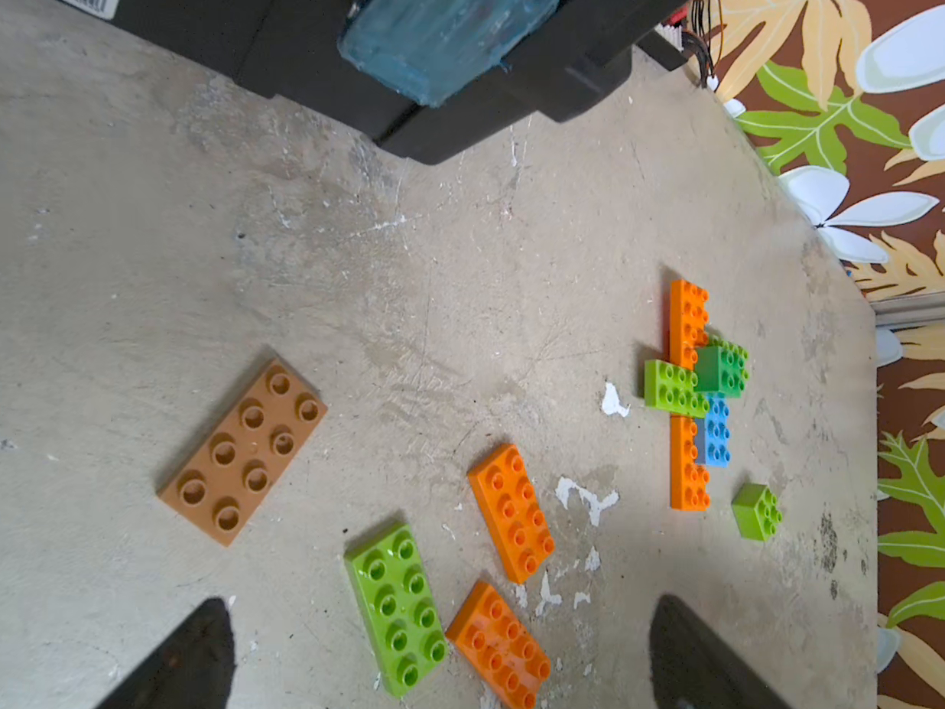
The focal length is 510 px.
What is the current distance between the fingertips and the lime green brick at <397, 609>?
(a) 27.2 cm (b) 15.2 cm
b
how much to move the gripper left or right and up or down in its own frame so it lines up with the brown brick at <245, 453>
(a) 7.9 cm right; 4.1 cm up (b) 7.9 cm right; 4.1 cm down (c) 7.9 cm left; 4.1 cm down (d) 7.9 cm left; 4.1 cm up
c
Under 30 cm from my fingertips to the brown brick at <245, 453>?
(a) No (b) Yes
b
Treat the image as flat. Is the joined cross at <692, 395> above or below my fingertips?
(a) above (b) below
a
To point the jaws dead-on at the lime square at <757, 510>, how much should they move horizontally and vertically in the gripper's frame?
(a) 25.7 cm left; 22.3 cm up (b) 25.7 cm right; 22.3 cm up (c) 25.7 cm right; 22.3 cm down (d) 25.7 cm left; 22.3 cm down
c
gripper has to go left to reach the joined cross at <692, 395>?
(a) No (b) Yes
a
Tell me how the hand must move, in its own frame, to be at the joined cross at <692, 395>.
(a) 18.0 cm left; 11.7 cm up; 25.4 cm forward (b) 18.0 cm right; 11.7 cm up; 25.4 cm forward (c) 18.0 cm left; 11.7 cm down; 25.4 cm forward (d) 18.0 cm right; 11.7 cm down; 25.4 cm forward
d
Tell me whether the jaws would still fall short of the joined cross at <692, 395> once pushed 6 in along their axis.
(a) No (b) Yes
b
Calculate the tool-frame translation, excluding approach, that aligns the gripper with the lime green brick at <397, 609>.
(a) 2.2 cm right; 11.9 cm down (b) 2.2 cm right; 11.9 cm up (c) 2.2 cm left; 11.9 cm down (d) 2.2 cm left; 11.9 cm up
c
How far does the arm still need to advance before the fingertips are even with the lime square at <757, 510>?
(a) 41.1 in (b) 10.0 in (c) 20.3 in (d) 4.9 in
b
